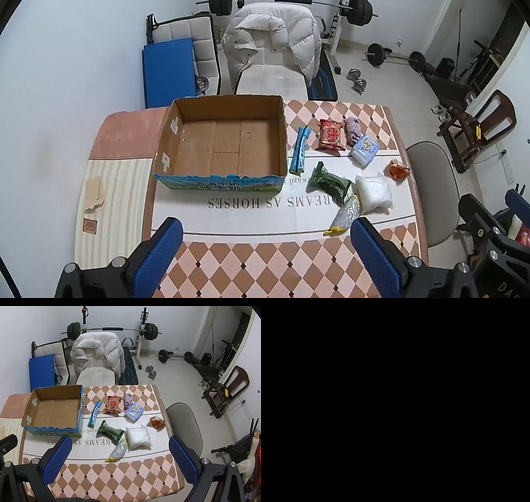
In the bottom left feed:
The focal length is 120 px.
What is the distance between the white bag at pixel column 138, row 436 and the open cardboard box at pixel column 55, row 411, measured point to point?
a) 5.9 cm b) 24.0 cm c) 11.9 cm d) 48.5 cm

d) 48.5 cm

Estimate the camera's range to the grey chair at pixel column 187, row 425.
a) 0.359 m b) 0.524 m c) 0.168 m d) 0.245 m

b) 0.524 m

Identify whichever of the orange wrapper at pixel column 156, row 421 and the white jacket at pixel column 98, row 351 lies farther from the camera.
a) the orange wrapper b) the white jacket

b) the white jacket

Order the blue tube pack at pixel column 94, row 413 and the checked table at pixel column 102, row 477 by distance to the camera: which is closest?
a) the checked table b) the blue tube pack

a) the checked table

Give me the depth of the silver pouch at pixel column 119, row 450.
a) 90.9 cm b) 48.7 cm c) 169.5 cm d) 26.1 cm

b) 48.7 cm

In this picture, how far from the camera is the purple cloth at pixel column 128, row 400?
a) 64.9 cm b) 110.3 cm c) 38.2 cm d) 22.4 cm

a) 64.9 cm

